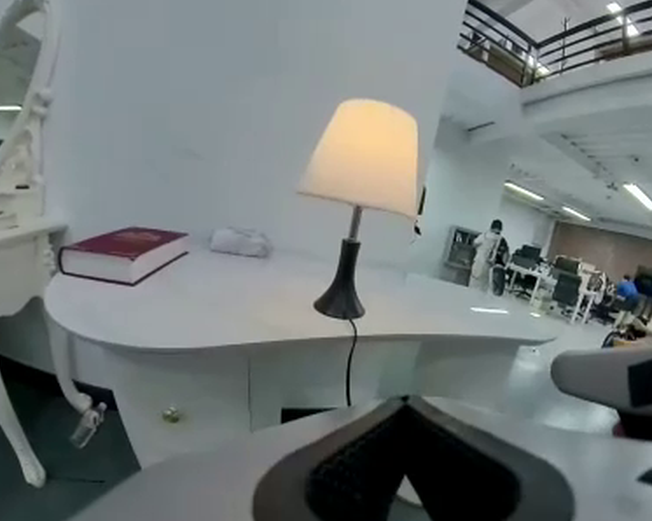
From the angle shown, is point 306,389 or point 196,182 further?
point 306,389

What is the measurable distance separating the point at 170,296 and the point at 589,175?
16.142 feet

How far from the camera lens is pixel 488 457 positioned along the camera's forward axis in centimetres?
5.0

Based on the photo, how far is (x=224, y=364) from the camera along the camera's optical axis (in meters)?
0.428

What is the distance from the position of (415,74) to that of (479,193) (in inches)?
142.49

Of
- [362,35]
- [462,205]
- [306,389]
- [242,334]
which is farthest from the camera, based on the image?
[462,205]

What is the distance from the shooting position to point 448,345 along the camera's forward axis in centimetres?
59.6

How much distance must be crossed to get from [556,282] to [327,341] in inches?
211.79

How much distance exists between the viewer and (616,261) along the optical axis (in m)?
3.572

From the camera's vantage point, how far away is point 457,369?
0.581m

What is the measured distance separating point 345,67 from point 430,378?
0.998m

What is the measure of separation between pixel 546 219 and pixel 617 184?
1909 mm

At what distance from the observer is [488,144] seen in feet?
11.543

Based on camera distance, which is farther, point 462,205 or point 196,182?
point 462,205

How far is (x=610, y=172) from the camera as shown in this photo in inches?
96.37

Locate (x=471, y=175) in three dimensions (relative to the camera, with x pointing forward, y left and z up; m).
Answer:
(3.604, -2.203, 1.371)

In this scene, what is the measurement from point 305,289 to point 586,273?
571.1 centimetres

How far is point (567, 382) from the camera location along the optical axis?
0.306ft

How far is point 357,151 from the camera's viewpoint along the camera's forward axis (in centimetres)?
37.0

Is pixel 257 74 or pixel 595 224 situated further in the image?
pixel 595 224

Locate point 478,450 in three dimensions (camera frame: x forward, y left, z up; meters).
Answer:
(0.054, -0.039, -0.053)

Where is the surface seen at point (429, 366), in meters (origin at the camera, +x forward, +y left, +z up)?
(0.643, -0.269, -0.290)

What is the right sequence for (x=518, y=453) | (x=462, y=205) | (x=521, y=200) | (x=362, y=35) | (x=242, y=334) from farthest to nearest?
(x=521, y=200) → (x=462, y=205) → (x=362, y=35) → (x=242, y=334) → (x=518, y=453)
